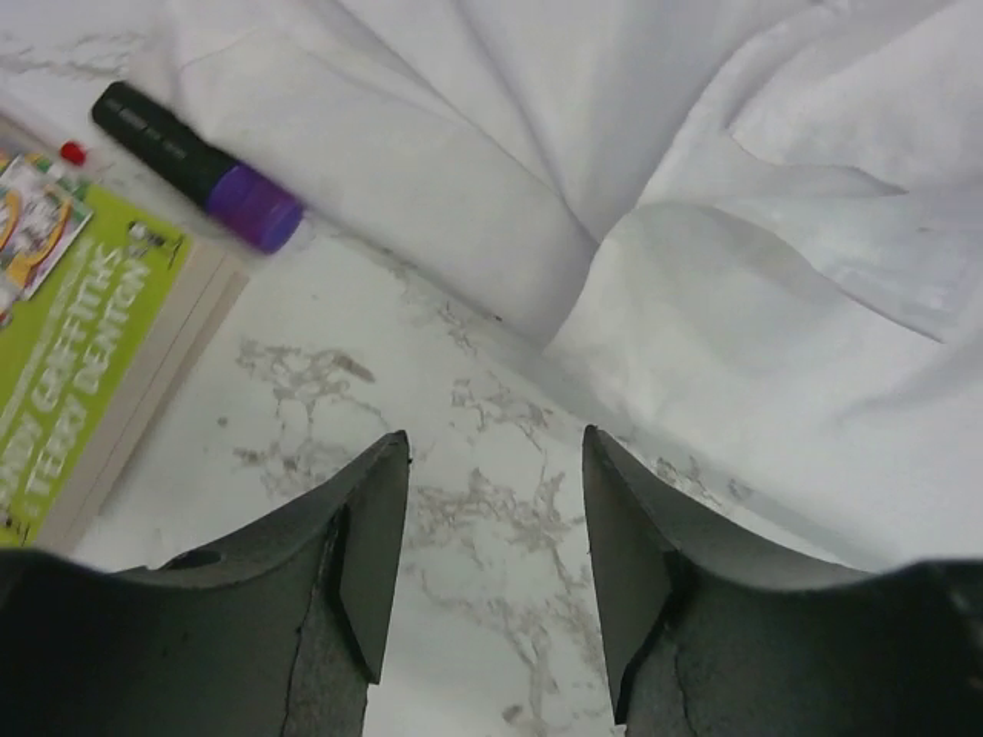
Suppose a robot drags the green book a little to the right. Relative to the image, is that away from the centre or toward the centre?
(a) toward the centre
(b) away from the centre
(a) toward the centre
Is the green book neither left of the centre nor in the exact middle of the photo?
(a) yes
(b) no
(b) no
